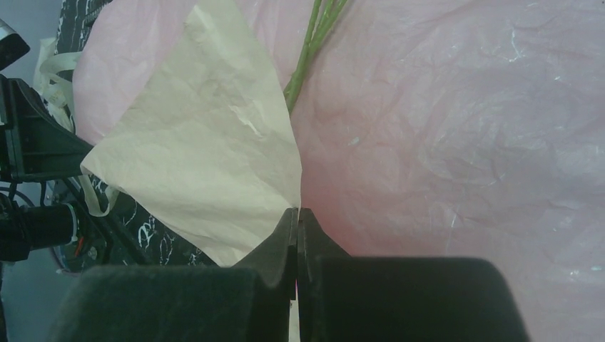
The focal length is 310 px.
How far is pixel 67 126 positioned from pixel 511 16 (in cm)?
58.2

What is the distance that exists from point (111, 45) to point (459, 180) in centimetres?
44.6

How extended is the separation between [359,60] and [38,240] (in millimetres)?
484

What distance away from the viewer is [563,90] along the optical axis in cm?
15.4

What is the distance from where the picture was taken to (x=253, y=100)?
173 millimetres

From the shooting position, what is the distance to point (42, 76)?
1.624ft

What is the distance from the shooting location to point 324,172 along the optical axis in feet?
0.76

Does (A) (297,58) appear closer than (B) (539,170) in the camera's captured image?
No

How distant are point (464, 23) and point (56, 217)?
541mm

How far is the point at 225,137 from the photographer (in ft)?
0.62

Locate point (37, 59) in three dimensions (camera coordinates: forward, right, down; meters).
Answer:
(0.571, -0.496, -0.214)

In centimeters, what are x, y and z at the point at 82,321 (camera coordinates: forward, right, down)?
(3.0, -2.2, 1.5)

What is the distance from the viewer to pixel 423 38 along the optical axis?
19.1 centimetres

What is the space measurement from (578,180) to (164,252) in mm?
374

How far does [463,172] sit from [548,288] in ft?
0.24

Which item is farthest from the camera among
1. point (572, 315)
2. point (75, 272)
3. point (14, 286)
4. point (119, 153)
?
point (14, 286)

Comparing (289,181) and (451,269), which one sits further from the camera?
(289,181)

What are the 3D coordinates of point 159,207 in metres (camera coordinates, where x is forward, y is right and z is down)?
(0.218, -0.102, 0.024)

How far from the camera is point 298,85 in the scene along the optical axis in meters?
0.24

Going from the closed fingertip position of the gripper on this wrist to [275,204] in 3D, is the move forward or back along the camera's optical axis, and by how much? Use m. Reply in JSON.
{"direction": "forward", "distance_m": 0.022}

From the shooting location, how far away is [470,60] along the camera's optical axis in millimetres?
177

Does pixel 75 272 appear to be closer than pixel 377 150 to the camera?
No

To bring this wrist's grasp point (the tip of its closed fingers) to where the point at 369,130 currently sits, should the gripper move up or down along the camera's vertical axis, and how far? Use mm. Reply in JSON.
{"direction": "up", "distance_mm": 49}

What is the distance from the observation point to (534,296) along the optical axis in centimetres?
16.2

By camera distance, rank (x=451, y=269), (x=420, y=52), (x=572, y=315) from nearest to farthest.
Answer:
(x=451, y=269)
(x=572, y=315)
(x=420, y=52)

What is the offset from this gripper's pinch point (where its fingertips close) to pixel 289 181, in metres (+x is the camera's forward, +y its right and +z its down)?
(0.016, -0.005, -0.015)

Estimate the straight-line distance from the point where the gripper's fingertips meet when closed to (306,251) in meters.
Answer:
0.06
